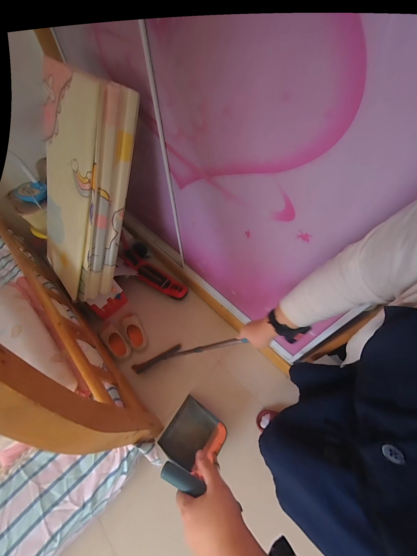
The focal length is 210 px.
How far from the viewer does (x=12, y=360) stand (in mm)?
332

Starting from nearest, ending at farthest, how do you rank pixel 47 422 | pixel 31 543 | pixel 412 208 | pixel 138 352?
pixel 412 208, pixel 47 422, pixel 31 543, pixel 138 352

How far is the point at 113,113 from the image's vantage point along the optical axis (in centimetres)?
69.2

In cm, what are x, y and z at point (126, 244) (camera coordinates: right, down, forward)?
(-56.2, -22.6, 143.1)

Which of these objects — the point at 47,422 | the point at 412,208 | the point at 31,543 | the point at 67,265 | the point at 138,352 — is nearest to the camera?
the point at 412,208

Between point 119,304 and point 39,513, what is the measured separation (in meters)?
0.866

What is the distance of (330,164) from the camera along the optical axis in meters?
0.371

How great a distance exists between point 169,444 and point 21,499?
1.682 feet

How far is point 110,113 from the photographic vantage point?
68.3 cm

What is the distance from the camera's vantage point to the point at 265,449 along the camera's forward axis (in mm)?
745

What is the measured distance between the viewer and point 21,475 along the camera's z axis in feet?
2.291

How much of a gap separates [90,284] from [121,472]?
0.762 metres

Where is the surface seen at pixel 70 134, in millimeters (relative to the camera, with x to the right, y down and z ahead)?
(-524, -547, 795)

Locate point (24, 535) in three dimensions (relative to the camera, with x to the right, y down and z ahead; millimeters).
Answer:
(-556, 777, 631)

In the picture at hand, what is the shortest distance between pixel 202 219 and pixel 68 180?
585 mm

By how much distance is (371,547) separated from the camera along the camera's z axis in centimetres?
32.3

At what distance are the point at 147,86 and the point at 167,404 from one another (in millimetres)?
1388

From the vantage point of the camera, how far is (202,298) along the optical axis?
55.08 inches

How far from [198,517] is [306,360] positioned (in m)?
0.777

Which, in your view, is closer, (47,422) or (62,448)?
(47,422)

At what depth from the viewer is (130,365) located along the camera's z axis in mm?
1165

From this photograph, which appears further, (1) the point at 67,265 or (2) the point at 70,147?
(1) the point at 67,265

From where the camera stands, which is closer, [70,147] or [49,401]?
[49,401]
